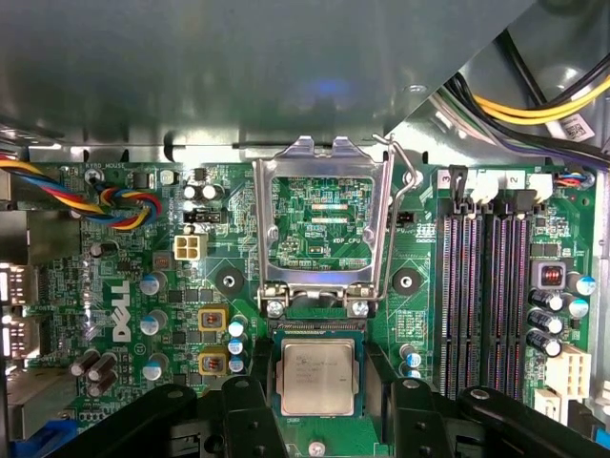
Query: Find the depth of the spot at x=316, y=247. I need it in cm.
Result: approximately 15.9 cm
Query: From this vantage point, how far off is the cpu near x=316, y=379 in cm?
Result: approximately 15.4 cm
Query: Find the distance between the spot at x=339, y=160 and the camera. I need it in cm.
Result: approximately 13.1 cm
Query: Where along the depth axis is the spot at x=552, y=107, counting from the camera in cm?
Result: approximately 12.3 cm
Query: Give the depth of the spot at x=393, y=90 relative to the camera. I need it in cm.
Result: approximately 8.9 cm
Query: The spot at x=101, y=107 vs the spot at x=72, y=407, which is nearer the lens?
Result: the spot at x=101, y=107
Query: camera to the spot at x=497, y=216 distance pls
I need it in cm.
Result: approximately 15.4 cm
